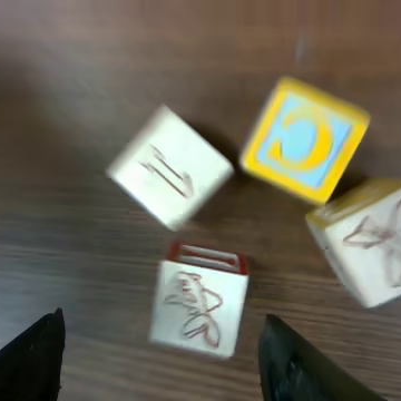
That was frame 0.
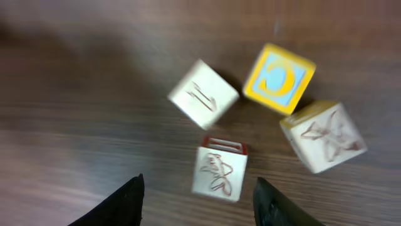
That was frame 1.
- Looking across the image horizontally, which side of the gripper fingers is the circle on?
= right
